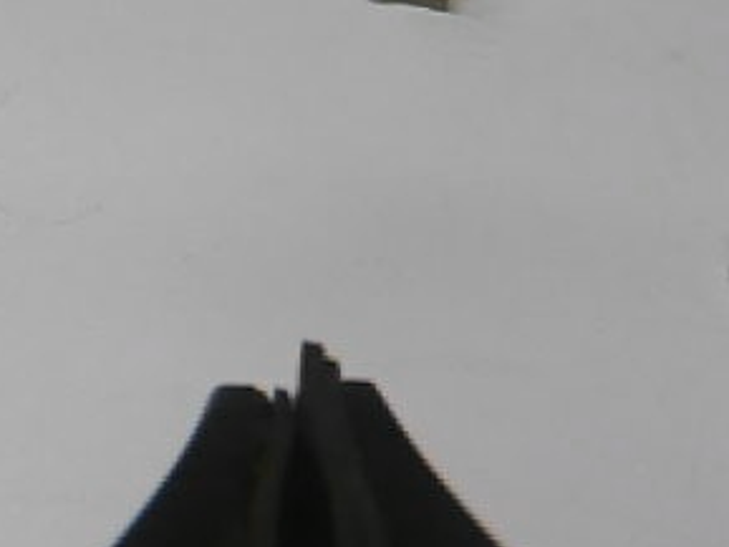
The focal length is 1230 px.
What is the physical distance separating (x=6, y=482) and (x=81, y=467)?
0.069ft

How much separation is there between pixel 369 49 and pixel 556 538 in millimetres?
195

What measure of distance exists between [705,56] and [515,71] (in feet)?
0.26

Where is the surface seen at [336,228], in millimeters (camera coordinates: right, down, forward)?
(-9, -15, 412)

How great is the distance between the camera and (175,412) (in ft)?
1.20

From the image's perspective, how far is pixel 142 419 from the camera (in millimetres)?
362

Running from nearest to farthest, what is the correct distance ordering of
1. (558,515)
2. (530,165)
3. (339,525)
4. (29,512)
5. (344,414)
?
(339,525)
(344,414)
(29,512)
(558,515)
(530,165)

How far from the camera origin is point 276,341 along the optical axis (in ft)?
1.26

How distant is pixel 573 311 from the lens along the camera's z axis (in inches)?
16.06

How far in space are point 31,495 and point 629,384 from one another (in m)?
0.18

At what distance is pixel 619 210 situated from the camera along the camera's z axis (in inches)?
17.14

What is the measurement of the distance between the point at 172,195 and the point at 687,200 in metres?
0.18

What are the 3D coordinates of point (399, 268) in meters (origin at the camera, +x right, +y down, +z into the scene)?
(0.011, -0.002, 0.407)

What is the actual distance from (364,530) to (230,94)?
35.9 cm

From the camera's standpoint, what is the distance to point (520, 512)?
0.36 metres

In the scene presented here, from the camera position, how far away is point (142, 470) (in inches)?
13.91

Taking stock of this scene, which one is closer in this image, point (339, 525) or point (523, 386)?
point (339, 525)

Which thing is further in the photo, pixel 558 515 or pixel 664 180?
pixel 664 180

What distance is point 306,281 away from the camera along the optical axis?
39.8 centimetres

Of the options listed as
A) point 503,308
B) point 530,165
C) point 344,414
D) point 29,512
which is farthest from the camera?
point 530,165

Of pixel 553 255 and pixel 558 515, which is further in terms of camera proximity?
pixel 553 255

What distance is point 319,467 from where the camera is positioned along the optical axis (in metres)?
0.11

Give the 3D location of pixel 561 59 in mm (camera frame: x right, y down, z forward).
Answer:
(75, -82, 474)
